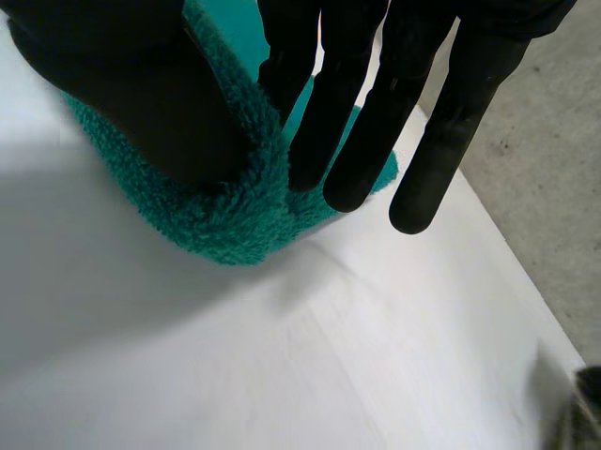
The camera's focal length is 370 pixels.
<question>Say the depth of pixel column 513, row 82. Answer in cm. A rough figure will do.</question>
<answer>Pixel column 513, row 82 sits about 57cm away.</answer>
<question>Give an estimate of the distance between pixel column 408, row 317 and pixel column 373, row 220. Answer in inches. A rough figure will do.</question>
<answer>About 3in, straight-line.</answer>
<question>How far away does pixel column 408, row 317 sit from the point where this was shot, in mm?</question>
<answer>Approximately 241mm.</answer>
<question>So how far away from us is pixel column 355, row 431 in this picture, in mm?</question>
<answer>160mm.</answer>
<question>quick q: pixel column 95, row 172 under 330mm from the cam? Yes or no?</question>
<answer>yes</answer>
